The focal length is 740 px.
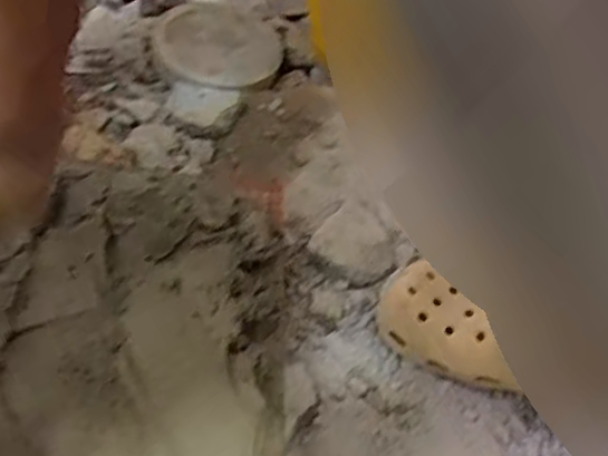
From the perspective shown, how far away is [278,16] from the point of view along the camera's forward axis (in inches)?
38.55

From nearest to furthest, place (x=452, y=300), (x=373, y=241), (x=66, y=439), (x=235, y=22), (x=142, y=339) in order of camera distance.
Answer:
(x=66, y=439) → (x=142, y=339) → (x=452, y=300) → (x=373, y=241) → (x=235, y=22)

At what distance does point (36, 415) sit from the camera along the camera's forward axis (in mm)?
484

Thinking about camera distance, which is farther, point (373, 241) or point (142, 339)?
point (373, 241)

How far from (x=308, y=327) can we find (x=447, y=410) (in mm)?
134

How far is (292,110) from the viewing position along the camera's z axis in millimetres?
832

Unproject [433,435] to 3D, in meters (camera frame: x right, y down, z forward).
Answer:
(0.101, 0.163, 0.575)

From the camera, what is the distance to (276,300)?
0.587 meters

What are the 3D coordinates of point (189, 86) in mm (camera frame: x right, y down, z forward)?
(-128, -157, 820)

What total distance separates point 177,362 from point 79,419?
80 mm

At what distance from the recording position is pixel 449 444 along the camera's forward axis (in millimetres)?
573

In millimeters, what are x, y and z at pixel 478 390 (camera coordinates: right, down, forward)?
(142, 133, 603)

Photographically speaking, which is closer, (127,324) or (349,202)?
(127,324)

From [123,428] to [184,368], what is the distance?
64 millimetres

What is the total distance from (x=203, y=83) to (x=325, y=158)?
0.563ft

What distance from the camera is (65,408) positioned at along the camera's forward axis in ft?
1.623

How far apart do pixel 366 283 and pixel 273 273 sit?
0.094 metres

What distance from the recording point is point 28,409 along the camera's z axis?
19.10 inches

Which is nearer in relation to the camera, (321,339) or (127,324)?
(127,324)

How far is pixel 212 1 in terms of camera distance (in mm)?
971

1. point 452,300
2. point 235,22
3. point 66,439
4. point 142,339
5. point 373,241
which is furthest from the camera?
point 235,22

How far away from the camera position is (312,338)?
2.051ft

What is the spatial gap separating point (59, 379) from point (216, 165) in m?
0.312
